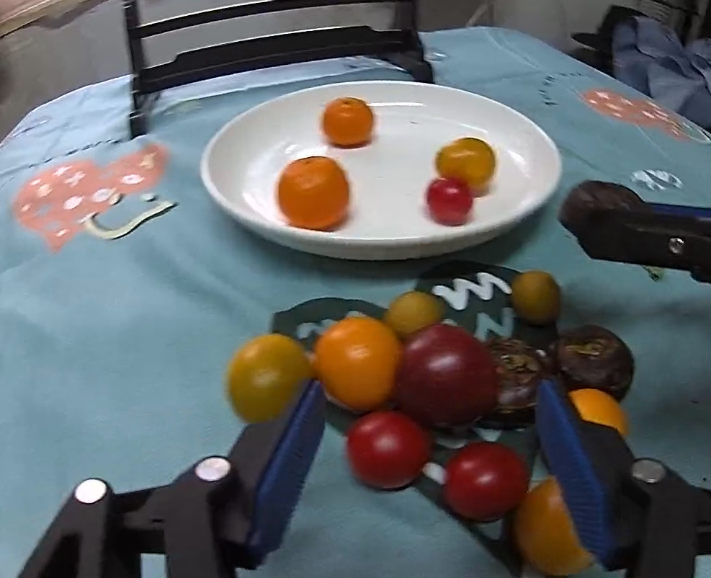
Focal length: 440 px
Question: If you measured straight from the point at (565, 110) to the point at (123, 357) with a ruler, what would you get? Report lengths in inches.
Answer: I get 17.8 in.

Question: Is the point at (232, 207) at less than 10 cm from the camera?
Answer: no

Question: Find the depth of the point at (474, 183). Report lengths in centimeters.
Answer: Around 27.5 cm.

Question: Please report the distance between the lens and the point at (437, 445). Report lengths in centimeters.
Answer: It's about 17.3 cm away.

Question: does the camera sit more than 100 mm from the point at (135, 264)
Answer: yes

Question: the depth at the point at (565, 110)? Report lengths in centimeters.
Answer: I'd say 40.1 cm.

